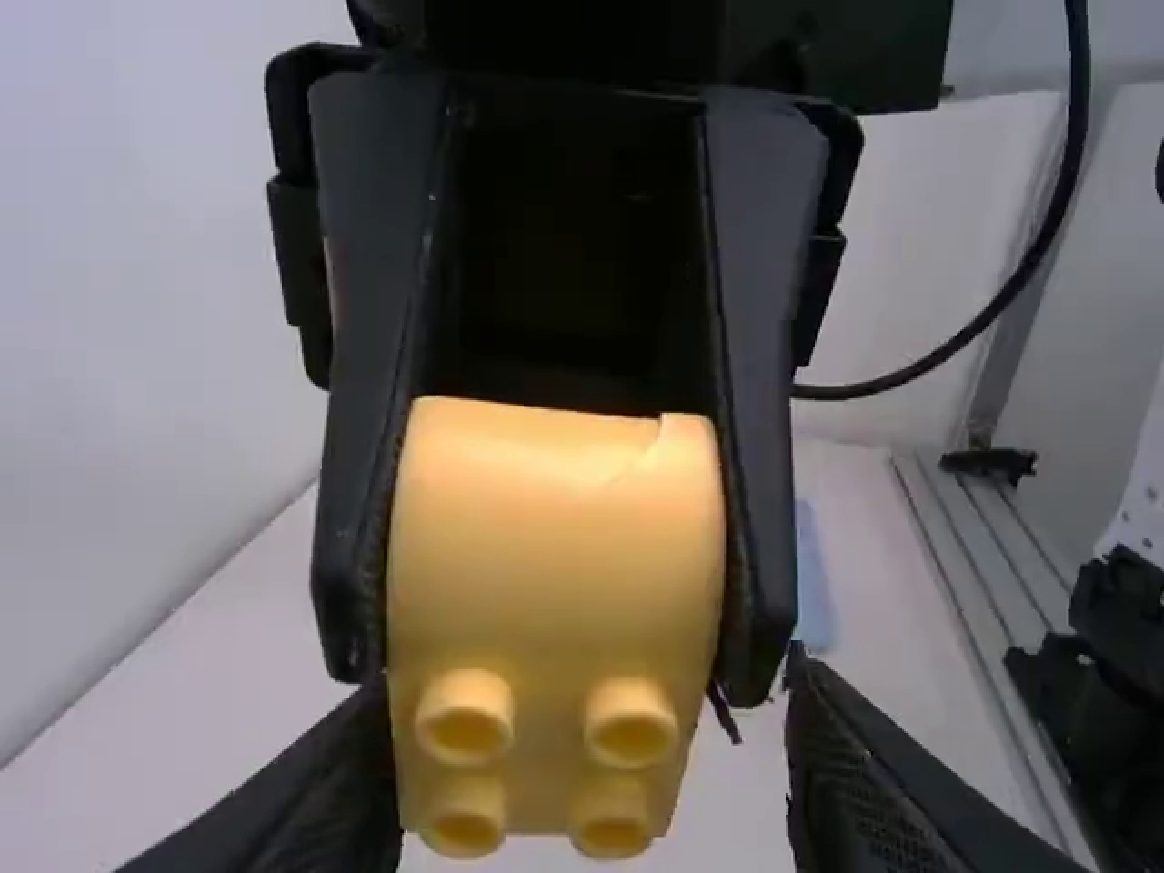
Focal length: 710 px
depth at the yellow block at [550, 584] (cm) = 6.5
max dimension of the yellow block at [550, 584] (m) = 0.047
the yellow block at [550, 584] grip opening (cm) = 3.0
